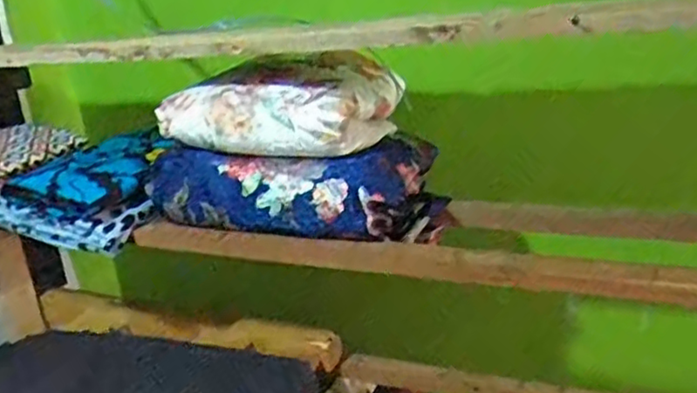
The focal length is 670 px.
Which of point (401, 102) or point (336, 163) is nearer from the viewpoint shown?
point (336, 163)

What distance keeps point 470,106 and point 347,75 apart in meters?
0.200

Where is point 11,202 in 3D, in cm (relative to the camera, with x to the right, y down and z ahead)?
(-40.5, 0.7, 80.1)

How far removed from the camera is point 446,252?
0.645m

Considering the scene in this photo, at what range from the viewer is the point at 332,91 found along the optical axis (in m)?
0.702

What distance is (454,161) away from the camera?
1.087 meters

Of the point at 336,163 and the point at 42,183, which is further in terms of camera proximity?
the point at 42,183

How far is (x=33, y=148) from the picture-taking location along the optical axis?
2.993 feet

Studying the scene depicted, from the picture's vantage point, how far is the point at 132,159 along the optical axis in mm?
866

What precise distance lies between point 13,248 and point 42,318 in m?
0.130

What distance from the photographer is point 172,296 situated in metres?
1.022

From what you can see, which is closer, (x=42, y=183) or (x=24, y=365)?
(x=42, y=183)

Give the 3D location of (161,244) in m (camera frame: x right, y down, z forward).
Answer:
(-0.221, 0.057, 0.789)

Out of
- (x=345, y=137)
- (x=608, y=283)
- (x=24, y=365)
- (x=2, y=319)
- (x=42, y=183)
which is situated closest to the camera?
(x=608, y=283)

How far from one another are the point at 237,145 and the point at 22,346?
47.9 centimetres

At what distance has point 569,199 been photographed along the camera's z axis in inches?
38.08

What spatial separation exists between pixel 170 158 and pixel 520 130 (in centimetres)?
44.9

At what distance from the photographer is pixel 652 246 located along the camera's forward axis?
2.234 ft

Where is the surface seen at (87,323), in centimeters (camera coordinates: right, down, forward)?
(-41.6, 20.2, 106.6)

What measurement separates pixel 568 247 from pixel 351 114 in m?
0.284

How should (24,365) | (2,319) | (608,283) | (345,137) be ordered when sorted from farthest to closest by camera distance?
(2,319)
(24,365)
(345,137)
(608,283)

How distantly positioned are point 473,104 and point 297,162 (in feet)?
0.956

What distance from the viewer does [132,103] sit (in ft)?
5.029
